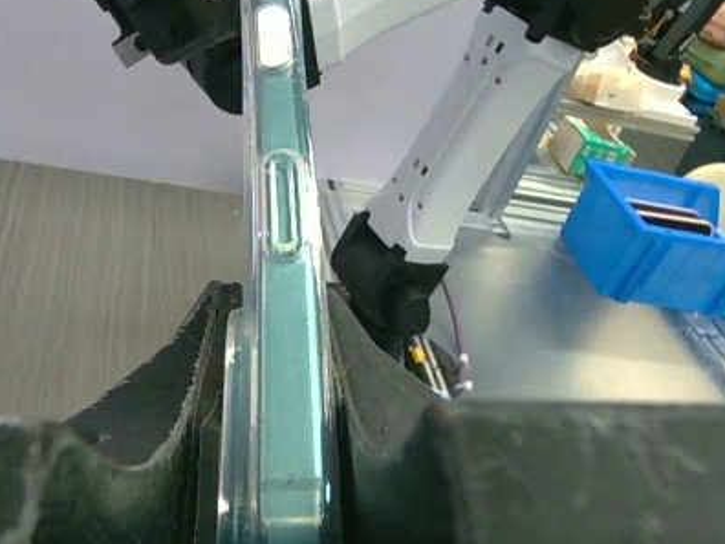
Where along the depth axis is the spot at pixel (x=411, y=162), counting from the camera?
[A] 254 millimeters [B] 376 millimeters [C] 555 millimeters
[C]

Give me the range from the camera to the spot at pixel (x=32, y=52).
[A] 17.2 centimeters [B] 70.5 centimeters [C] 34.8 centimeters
[B]

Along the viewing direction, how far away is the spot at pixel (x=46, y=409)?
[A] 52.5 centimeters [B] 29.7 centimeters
[A]

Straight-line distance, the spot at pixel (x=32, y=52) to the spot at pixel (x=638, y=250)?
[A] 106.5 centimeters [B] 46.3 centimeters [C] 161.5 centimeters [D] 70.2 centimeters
[D]

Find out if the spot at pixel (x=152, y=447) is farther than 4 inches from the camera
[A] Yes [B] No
[B]

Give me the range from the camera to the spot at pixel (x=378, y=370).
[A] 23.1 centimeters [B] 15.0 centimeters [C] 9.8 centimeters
[C]

